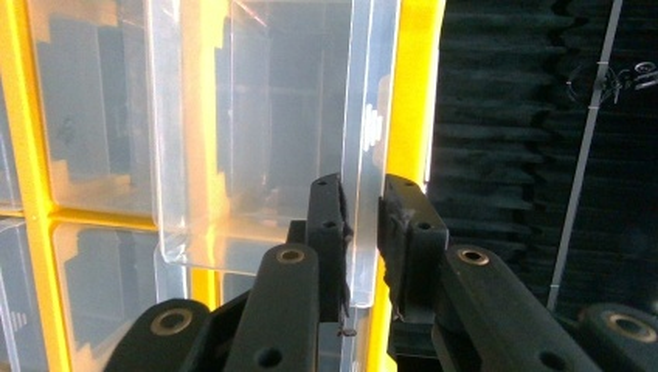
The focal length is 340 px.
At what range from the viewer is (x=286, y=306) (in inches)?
2.27

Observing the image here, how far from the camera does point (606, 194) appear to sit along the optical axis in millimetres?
1997

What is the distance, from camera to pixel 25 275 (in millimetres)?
189

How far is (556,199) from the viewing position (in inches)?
79.91

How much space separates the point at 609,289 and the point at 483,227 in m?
0.882

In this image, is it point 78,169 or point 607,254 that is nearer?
point 78,169

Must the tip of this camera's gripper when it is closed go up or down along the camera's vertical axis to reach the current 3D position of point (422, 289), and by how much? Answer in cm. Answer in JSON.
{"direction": "down", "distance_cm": 1.8}

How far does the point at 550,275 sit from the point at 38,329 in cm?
251.8

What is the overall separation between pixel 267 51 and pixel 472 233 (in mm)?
2209

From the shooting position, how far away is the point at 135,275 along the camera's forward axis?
188 mm

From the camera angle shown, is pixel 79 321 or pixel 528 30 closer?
pixel 79 321

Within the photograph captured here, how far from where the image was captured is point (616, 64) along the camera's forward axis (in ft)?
6.115

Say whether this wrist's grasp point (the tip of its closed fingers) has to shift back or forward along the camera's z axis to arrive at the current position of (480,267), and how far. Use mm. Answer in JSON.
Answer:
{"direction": "back", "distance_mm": 44}

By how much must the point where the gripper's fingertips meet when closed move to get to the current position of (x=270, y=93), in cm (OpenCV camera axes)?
(-3.7, -5.1, 5.2)

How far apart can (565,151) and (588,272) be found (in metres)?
0.789

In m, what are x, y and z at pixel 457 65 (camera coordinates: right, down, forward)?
(0.755, -0.702, 1.971)

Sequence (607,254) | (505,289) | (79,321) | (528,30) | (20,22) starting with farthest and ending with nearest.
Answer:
1. (607,254)
2. (528,30)
3. (79,321)
4. (20,22)
5. (505,289)

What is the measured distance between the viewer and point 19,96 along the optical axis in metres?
0.167

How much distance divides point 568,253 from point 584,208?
29.5 centimetres

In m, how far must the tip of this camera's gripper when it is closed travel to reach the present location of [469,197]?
2.159

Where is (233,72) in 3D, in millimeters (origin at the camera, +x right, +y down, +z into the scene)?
(-46, -55, 164)

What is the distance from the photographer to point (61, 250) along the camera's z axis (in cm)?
18.8

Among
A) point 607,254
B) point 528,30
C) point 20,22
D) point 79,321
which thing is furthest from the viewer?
point 607,254

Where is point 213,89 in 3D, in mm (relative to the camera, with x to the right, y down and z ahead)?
(-56, -47, 165)

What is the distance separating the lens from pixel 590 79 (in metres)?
1.901

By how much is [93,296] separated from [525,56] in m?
2.293
